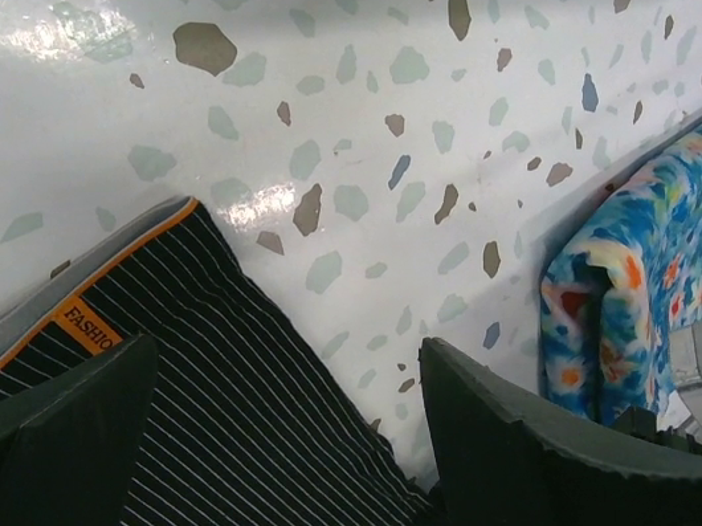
Please say if the striped fabric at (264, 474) is on the left or right of the tool. Use a full sentence.
For alignment with the striped fabric, the direction of travel is left.
Is the gripper currently to the right of the cloth at (644, 272), so that it must move left? Yes or no?
no
How far forward, along the gripper's axis, is the cloth at (644, 272) from the tips of the jaws? Use a full sentence.
Along the gripper's pointing direction, the cloth at (644, 272) lies ahead of the fingertips by 0.088 m.
